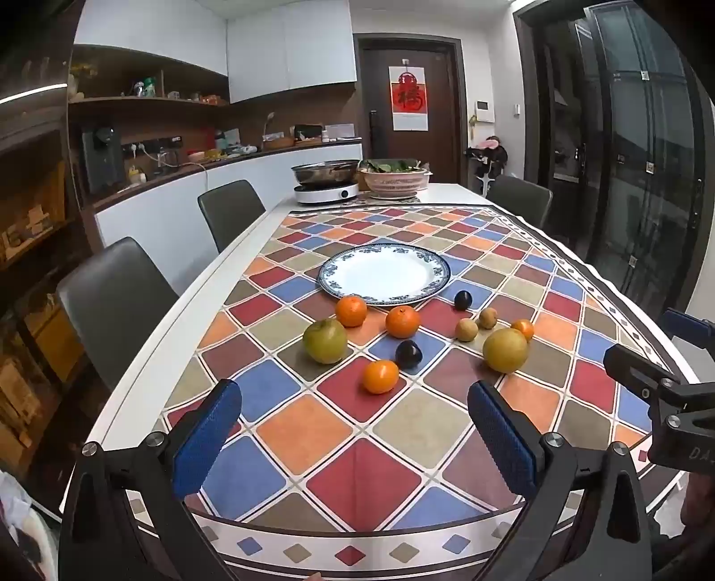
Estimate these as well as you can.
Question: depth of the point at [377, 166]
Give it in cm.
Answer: That's 99.7 cm.

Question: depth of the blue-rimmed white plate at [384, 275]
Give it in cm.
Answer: The camera is 45.3 cm from the blue-rimmed white plate at [384, 275].

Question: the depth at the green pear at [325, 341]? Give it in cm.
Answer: Roughly 27.6 cm from the viewpoint.

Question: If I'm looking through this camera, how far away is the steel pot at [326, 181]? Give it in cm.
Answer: Depth: 91.1 cm.

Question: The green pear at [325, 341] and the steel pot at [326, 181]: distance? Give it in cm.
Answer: It's about 79.5 cm.

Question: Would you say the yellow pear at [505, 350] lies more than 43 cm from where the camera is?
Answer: no

